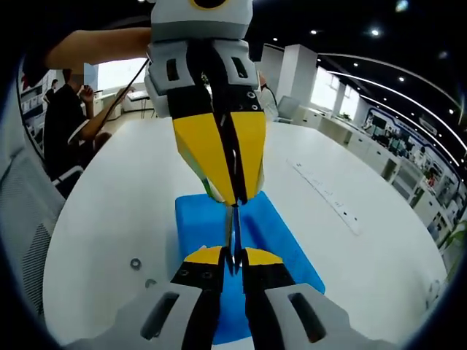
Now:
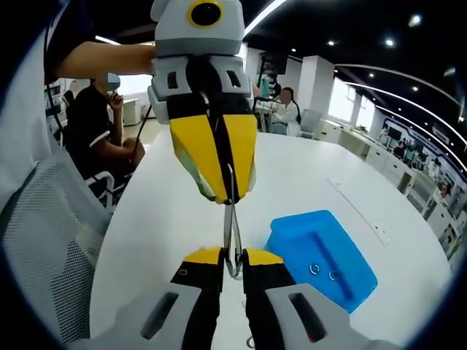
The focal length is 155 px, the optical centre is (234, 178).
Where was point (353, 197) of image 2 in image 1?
[317, 179]
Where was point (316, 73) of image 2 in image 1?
[298, 61]
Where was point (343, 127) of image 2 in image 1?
[324, 115]
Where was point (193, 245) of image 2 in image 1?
[115, 223]
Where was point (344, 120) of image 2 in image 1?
[326, 108]
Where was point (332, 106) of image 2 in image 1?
[314, 94]
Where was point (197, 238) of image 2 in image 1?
[120, 217]
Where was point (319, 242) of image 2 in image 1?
[253, 228]
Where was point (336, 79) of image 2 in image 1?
[319, 68]
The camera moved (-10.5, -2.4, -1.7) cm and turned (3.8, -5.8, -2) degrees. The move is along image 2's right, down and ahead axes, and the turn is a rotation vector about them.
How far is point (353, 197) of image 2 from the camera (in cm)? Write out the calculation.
Match in image 1: (317, 179)
Lens distortion: too large to triangulate
Estimated depth ≈ 37.5 cm
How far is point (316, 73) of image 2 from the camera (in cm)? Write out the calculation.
Match in image 1: (298, 61)
Lens distortion: too large to triangulate
Estimated depth ≈ 299.9 cm
